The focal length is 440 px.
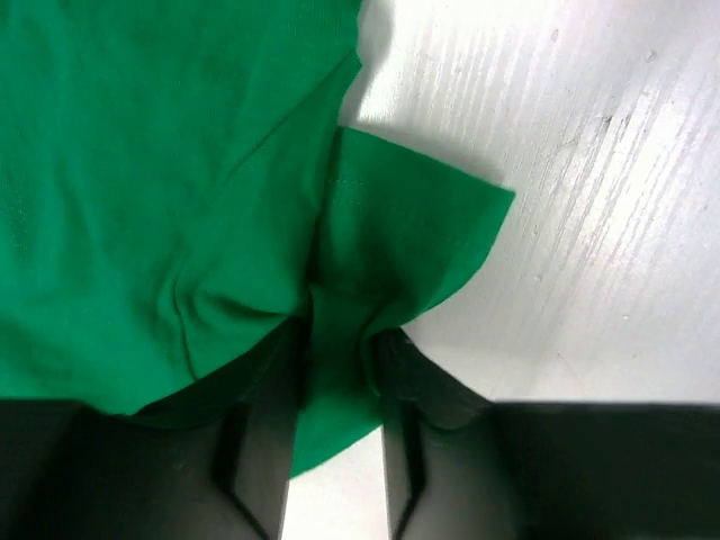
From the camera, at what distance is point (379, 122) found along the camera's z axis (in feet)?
0.389

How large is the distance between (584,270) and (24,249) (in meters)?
0.189

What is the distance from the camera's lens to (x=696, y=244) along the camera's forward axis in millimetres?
117

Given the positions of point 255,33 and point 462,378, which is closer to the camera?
point 255,33

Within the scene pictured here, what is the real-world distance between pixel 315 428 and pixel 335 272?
5.9 centimetres

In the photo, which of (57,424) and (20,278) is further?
(20,278)

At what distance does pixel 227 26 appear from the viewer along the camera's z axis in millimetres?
111

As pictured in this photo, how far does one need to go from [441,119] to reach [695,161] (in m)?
0.063

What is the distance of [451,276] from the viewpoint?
0.129 metres

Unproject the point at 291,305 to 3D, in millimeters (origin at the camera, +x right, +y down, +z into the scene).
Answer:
(-21, 9, 143)

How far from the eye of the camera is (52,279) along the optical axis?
0.526 ft

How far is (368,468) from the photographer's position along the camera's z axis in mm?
187

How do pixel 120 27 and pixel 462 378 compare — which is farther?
pixel 462 378

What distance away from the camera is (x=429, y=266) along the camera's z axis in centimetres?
12.8

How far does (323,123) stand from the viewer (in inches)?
4.61

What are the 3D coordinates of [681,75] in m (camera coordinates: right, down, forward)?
(0.075, -0.046, 0.100)

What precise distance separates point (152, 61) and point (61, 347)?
126mm

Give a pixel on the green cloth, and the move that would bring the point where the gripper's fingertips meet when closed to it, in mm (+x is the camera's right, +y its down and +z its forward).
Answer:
[169, 169], offset (-51, -50, -17)
